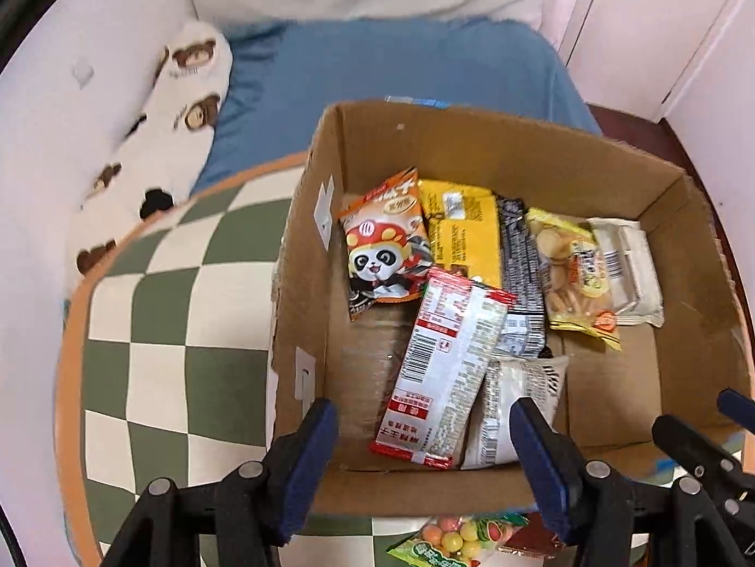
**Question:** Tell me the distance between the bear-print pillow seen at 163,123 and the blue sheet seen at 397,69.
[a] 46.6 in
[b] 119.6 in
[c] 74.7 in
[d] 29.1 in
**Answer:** [d] 29.1 in

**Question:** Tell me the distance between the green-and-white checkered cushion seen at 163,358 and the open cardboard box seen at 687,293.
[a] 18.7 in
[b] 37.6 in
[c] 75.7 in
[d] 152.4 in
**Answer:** [a] 18.7 in

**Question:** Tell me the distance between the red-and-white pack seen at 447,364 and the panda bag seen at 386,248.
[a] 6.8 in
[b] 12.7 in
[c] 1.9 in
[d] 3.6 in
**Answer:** [d] 3.6 in

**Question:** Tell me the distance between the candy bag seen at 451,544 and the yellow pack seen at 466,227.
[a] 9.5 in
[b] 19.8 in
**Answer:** [a] 9.5 in

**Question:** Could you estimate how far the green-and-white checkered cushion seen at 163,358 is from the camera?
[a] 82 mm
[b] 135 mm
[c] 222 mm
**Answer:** [c] 222 mm

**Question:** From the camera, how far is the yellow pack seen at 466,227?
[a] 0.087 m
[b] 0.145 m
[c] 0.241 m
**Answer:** [c] 0.241 m

